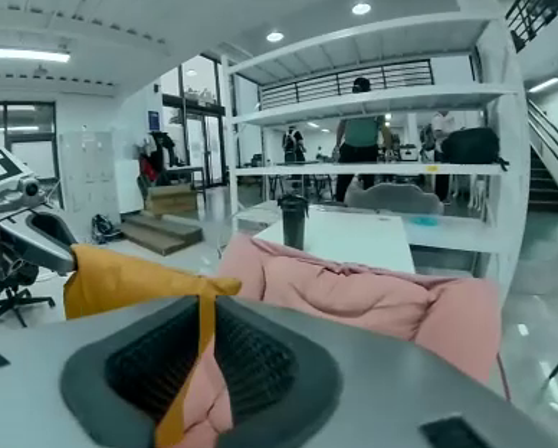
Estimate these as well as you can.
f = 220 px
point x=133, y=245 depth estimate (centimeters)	270.2
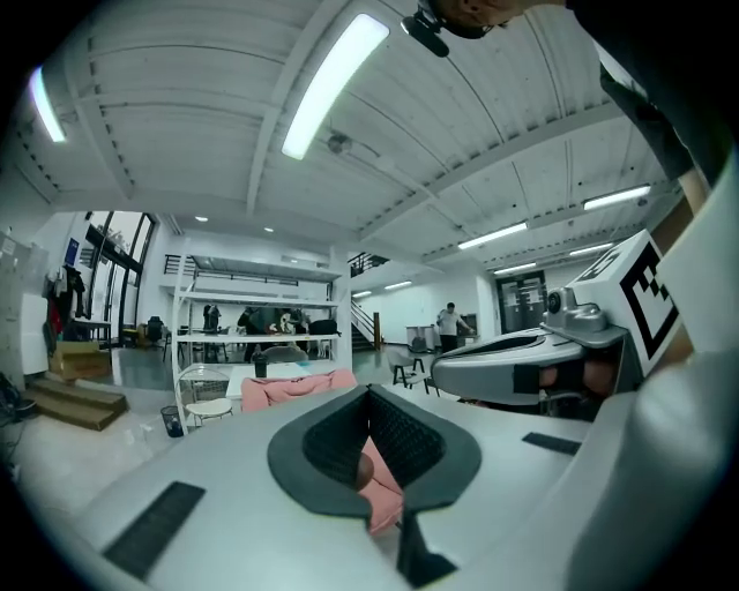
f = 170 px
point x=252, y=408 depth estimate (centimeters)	64.8
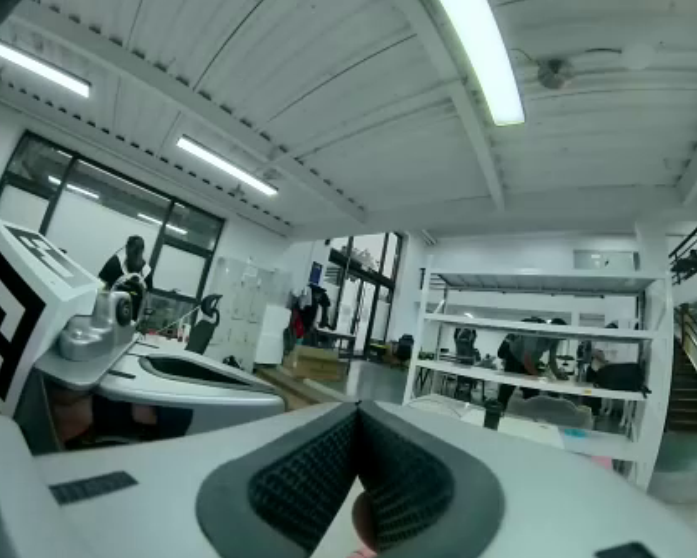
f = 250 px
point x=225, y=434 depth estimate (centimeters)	7.2
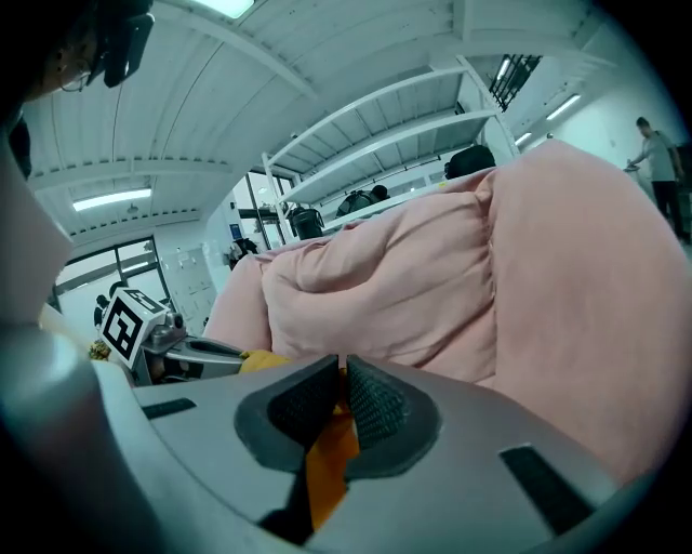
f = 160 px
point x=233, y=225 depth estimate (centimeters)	398.2
